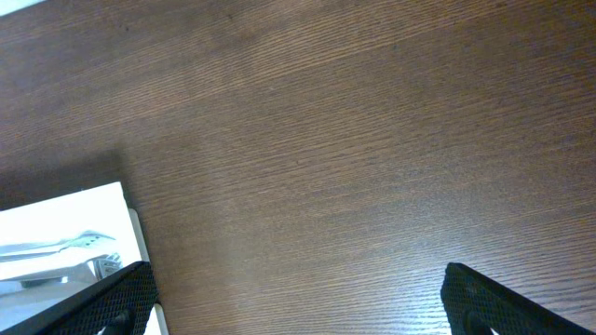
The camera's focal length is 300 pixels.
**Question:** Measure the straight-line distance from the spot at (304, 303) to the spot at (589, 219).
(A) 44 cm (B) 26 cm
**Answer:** (B) 26 cm

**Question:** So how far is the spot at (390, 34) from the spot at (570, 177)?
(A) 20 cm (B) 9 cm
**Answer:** (A) 20 cm

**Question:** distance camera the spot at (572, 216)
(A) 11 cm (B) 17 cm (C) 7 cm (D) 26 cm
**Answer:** (D) 26 cm

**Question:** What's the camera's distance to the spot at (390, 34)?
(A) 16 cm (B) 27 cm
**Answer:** (B) 27 cm

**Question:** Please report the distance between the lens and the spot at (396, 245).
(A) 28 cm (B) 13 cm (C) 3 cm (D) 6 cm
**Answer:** (A) 28 cm

